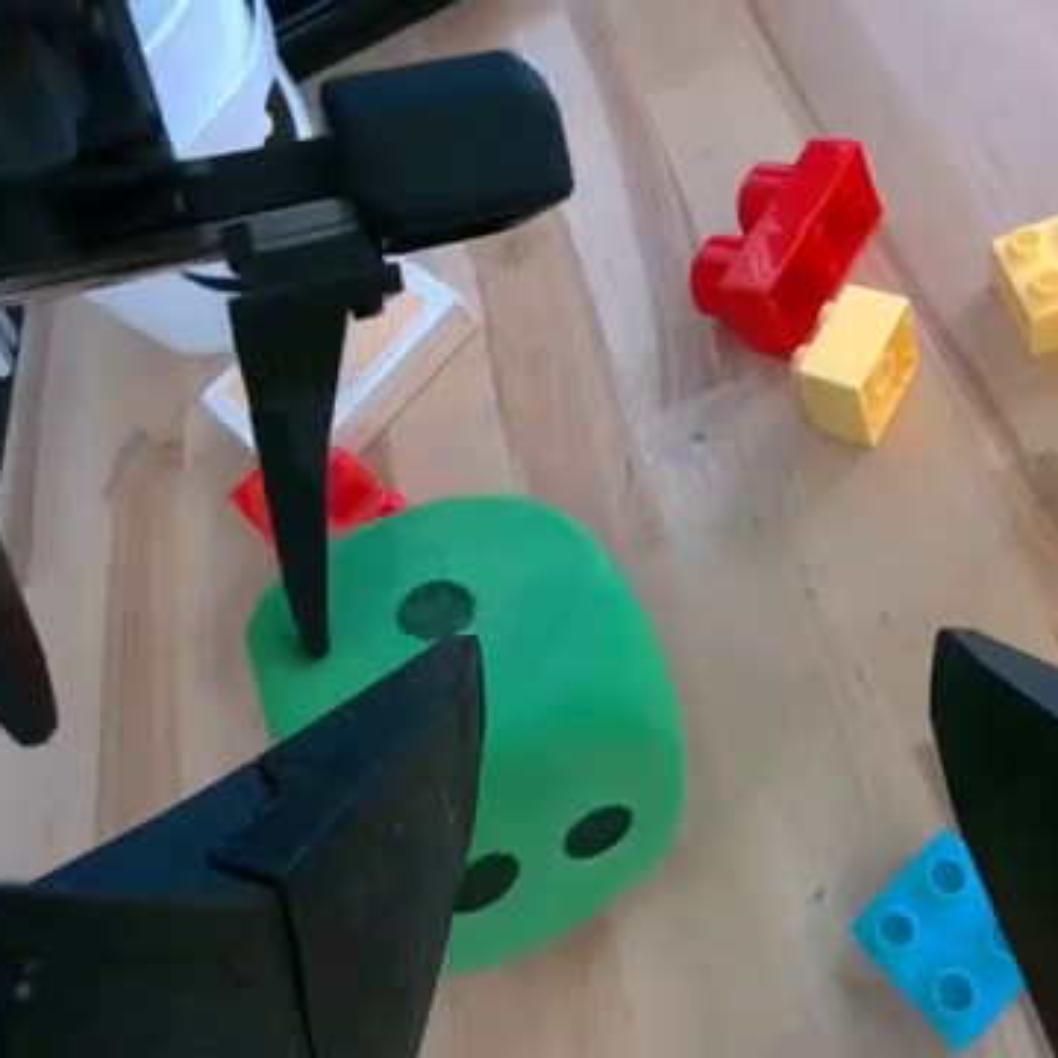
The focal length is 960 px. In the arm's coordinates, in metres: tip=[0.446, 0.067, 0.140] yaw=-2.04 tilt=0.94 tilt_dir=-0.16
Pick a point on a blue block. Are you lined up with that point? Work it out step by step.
Blue block: at (930, 938)
Where the gripper would land if lowered vertically: (902, 873)
Gap right in the picture ≈ 0.004 m
Gap up in the picture ≈ -0.014 m
Picture right, in the arm's axes = (cos(yaw), sin(yaw)) = (cos(-2.04), sin(-2.04)) = (-0.452, -0.892)
Picture up, in the arm's axes = (-sin(yaw), cos(yaw)) = (0.892, -0.452)
Move = gap right · picture right + gap up · picture up = 0.004 · (-0.452, -0.892) + (-0.014) · (0.892, -0.452) = (-0.014, 0.003) m
New position = tip + move = (0.446, 0.067) + (-0.014, 0.003) = (0.432, 0.070) m
Length of the move = √((-0.014)² + 0.003²) = 0.014 m
Lined up (within 0.02 m)? 0.014 < 0.02, so yes
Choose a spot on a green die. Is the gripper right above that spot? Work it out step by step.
Green die: at (480, 562)
Where the gripper would land if lowered vertically: (902, 873)
Gap right in the picture ≈ -0.073 m
Gap up in the picture ≈ 0.060 m
Picture right, in the arm's axes = (cos(yaw), sin(yaw)) = (cos(-2.04), sin(-2.04)) = (-0.452, -0.892)
Picture up, in the arm's axes = (-sin(yaw), cos(yaw)) = (0.892, -0.452)
Move = gap right · picture right + gap up · picture up = -0.073 · (-0.452, -0.892) + 0.060 · (0.892, -0.452) = (0.087, 0.038) m
New position = tip + move = (0.446, 0.067) + (0.087, 0.038) = (0.533, 0.105) m
Length of the move = √(0.087² + 0.038²) = 0.095 m
Lined up (within 0.02 m)? 0.095 ≥ 0.02, so no
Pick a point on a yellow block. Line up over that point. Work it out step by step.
Yellow block: at (859, 362)
Where the gripper would land if lowered vertically: (902, 873)
Gap right in the picture ≈ 0.008 m, ignoring height (the point only appears left of the landing spot because of the viewpoint)
Gap up in the picture ≈ 0.130 m
Picture right, in the arm's axes = (cos(yaw), sin(yaw)) = (cos(-2.04), sin(-2.04)) = (-0.452, -0.892)
Picture up, in the arm's axes = (-sin(yaw), cos(yaw)) = (0.892, -0.452)
Move = gap right · picture right + gap up · picture up = 0.008 · (-0.452, -0.892) + 0.130 · (0.892, -0.452) = (0.112, -0.066) m
New position = tip + move = (0.446, 0.067) + (0.112, -0.066) = (0.558, 0.001) m
Length of the move = √(0.112² + (-0.066)²) = 0.130 m
Already lined up (within 0.02 m)? 0.130 ≥ 0.02, so no
